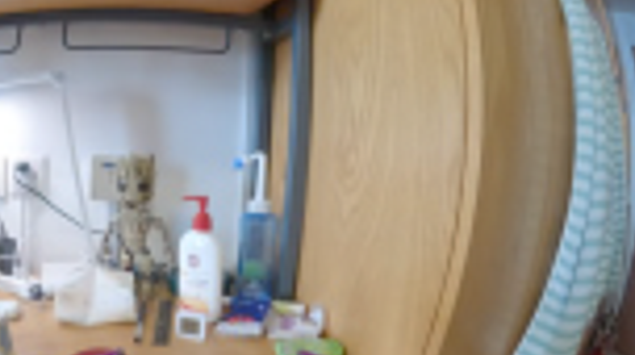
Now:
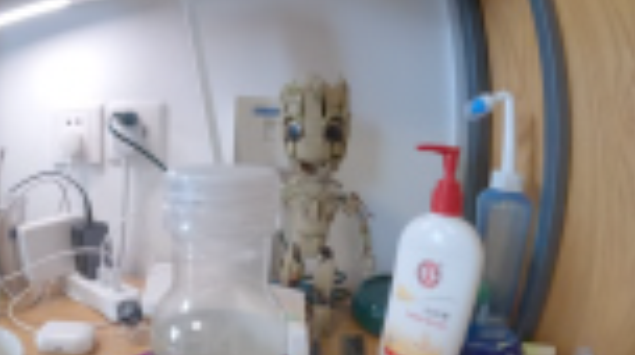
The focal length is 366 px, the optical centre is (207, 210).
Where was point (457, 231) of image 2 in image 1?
[205, 239]
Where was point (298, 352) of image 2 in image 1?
[130, 308]
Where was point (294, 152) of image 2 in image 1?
[123, 196]
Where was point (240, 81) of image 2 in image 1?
[95, 142]
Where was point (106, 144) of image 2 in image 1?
[9, 183]
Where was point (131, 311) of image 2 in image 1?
[36, 291]
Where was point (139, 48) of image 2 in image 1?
[30, 117]
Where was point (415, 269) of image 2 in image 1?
[187, 258]
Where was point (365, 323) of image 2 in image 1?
[174, 291]
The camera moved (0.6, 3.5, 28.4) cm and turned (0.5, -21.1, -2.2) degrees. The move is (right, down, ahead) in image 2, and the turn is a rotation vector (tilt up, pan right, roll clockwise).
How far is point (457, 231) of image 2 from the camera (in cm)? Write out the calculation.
In image 1: (205, 239)
Lens distortion: too large to triangulate
Depth ≈ 22.5 cm
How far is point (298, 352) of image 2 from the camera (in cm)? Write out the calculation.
In image 1: (130, 308)
Lens distortion: too large to triangulate
Depth ≈ 26.4 cm
